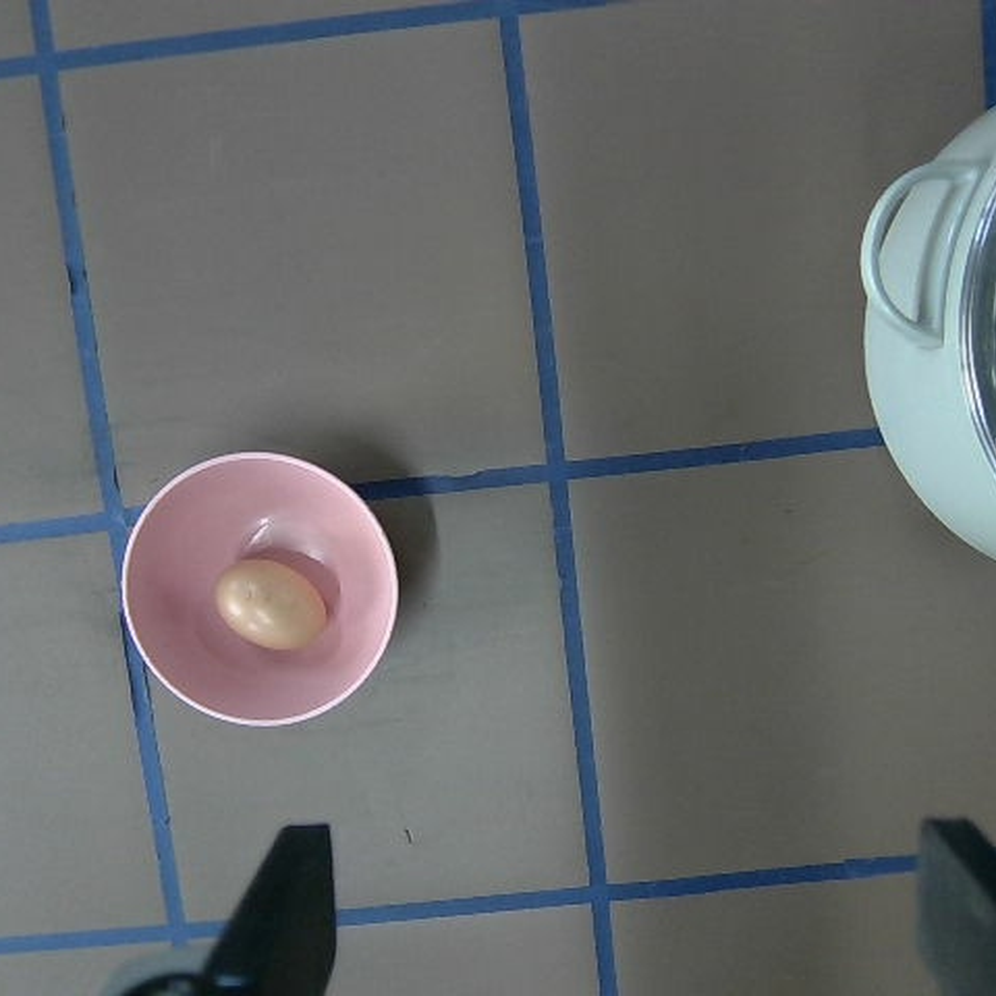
Could you work out how far sideways the hand has to go to line up with the egg? I need it in m. Left: 0.153 m.
What's the approach-axis offset to the egg from the fingertips? I need it in m. 0.328 m.
